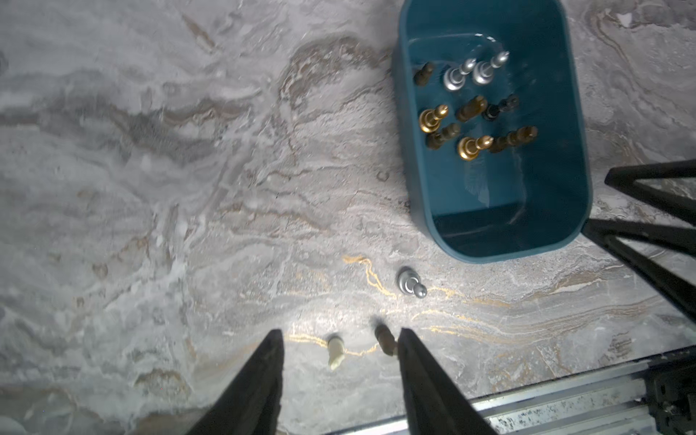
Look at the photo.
If a level laser beam moves downward across the image from its top, which of the brown pawn at (438, 138) or the silver pawn at (484, 68) does it cross first?
1. the brown pawn
2. the silver pawn
2
If the photo were rotated a quarter turn counterclockwise, would the dark teal storage box at (504, 206) end up nearer the bottom or top?
1. top
2. bottom
1
If you pan a magnifier downward starting at the photo's top edge, which of the brown pawn at (438, 138) or the silver pawn at (484, 68) does it pass over first?
1. the brown pawn
2. the silver pawn
2
Seen from the wrist camera, if the arm fetches the silver pawn at (484, 68) and brings it back to the gripper's starting point, is the trip out a move to the left?
1. yes
2. no
2
